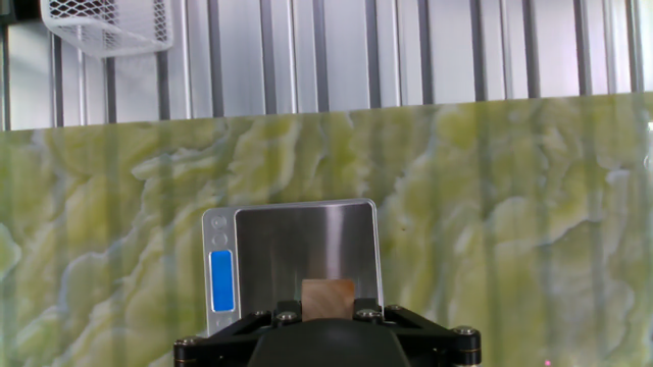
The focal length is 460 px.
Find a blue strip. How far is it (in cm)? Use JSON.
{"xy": [220, 256], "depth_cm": 33.4}
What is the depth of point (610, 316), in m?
0.348
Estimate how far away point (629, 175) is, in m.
0.351
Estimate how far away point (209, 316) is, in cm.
33.4
